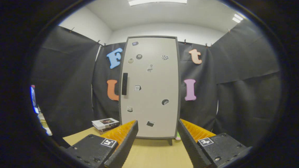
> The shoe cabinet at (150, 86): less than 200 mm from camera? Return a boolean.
false
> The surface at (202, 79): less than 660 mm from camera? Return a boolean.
false
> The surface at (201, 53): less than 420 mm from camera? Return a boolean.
false
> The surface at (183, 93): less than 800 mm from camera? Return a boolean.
false
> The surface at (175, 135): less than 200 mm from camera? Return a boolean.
false
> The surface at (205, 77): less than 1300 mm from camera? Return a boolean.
true
